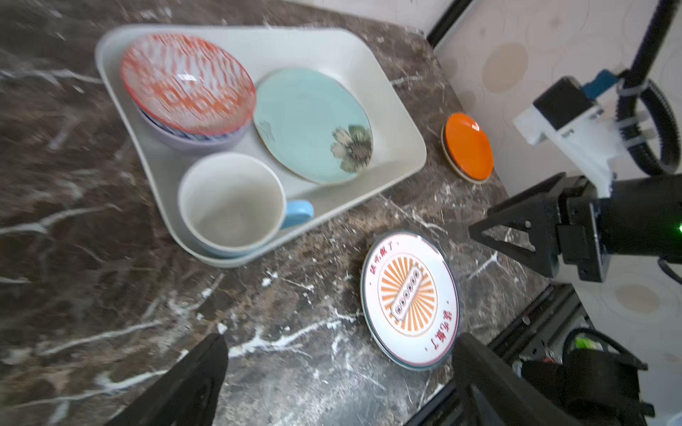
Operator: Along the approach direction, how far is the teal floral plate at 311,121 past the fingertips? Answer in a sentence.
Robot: The axial distance from the jaws to the teal floral plate at 311,121 is 34.1 cm.
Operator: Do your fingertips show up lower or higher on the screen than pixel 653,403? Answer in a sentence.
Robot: In the photo, the fingertips appear higher than pixel 653,403.
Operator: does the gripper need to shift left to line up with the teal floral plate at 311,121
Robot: Yep.
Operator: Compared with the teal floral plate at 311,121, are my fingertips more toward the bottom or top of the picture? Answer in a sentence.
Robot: The fingertips are nearer the bottom of the picture than the teal floral plate at 311,121.
